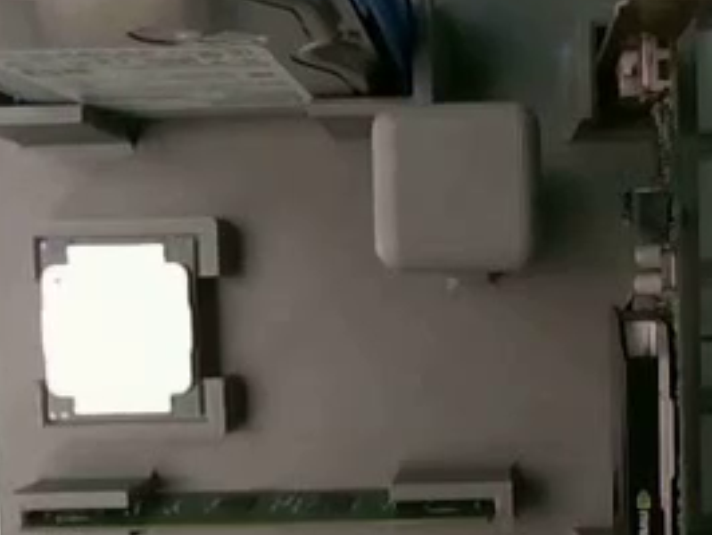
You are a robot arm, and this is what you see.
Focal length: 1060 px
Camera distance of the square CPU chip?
32.1 cm

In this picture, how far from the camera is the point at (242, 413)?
33.1 cm

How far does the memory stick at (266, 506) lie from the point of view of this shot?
31.5 cm

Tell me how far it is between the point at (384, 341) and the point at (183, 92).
9.4 cm

